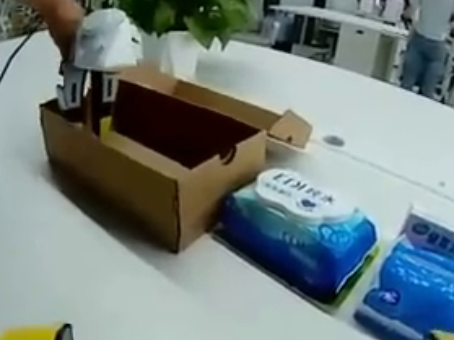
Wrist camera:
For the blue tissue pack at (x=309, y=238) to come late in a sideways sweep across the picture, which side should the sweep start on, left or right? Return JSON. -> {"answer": "left"}
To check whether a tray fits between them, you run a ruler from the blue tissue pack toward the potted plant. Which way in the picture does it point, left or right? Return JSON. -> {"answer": "left"}
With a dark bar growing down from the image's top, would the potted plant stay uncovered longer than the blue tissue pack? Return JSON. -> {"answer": "no"}
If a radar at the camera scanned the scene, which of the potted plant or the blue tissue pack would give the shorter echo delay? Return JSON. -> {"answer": "the blue tissue pack"}
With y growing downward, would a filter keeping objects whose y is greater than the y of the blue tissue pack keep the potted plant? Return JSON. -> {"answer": "no"}
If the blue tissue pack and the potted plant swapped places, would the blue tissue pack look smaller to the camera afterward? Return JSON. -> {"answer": "yes"}
